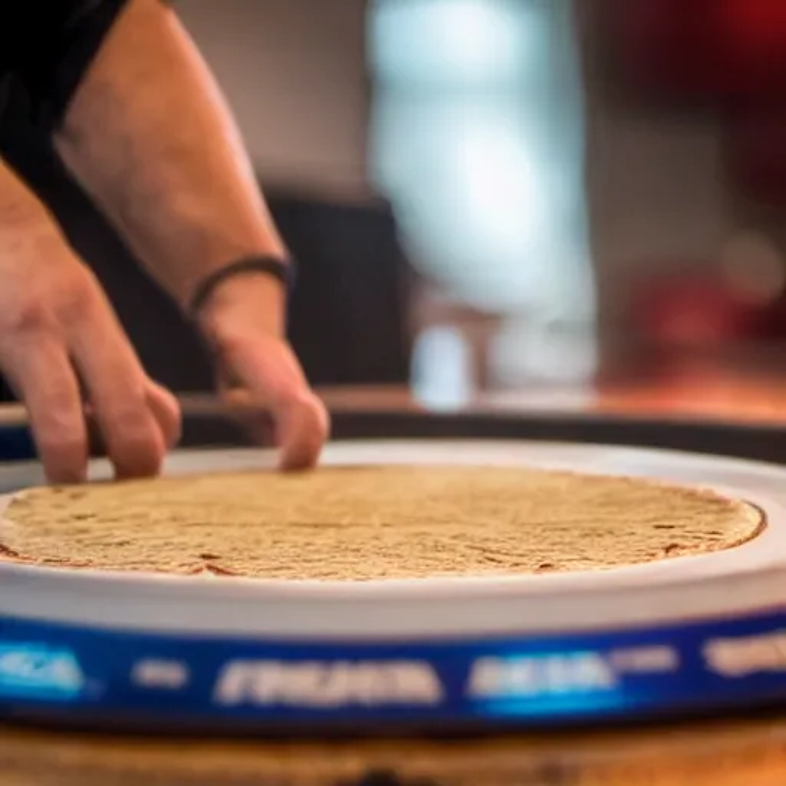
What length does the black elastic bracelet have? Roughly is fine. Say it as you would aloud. Six centimetres.
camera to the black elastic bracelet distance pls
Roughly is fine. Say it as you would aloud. One hundred twenty-six centimetres.
